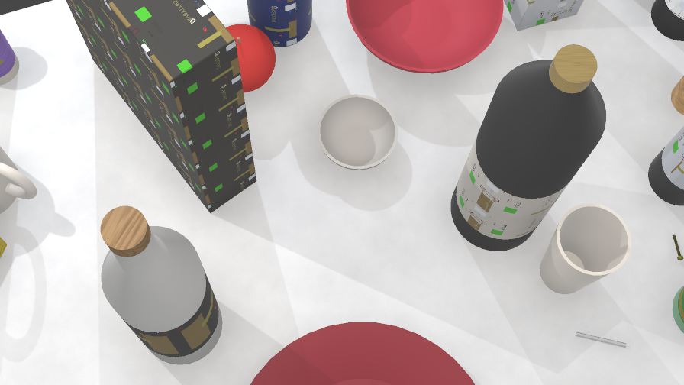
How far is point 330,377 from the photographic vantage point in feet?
2.91

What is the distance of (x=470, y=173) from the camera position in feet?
2.75

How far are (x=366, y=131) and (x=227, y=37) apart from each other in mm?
313

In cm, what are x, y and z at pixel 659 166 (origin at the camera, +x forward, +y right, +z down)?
(94.1, 31.1, -2.5)

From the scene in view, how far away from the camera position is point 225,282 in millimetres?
921

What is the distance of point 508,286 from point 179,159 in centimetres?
33.7

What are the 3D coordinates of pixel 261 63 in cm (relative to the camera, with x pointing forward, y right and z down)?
(94.3, -7.9, -12.6)

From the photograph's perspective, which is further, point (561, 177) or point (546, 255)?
point (546, 255)

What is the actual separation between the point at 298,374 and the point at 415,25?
388mm

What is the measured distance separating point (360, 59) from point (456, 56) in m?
0.10

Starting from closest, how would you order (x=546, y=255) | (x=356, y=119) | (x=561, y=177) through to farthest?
(x=561, y=177) < (x=546, y=255) < (x=356, y=119)

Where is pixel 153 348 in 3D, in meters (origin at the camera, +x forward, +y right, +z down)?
(0.832, -0.163, 0.135)

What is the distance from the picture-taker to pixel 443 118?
98.6 cm

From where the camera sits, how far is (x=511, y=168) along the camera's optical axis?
0.75 metres

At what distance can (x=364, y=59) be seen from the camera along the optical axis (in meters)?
1.01

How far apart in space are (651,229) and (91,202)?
555mm

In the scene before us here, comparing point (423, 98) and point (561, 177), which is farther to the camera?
point (423, 98)

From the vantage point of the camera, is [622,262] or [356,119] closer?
[622,262]

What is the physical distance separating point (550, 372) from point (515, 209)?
18.0 centimetres

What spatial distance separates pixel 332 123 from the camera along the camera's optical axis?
38.23 inches

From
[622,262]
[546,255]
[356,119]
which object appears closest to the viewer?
[622,262]

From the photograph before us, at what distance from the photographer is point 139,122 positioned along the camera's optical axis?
38.36 inches

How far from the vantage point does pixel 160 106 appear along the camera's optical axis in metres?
0.78
